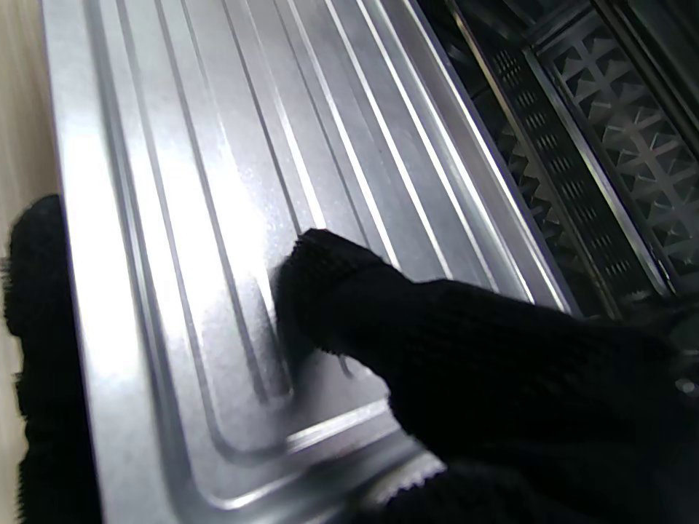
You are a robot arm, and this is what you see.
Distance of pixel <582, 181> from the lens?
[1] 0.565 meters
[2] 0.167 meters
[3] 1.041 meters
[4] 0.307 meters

[4]

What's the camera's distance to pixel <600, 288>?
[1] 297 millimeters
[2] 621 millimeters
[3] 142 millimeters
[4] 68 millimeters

[1]

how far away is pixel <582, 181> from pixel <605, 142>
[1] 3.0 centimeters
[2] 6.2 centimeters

[1]

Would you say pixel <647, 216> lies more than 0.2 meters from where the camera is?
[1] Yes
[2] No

[1]

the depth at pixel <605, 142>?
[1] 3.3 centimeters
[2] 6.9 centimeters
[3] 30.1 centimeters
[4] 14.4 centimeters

[3]

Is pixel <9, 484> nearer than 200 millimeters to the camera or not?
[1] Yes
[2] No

[1]

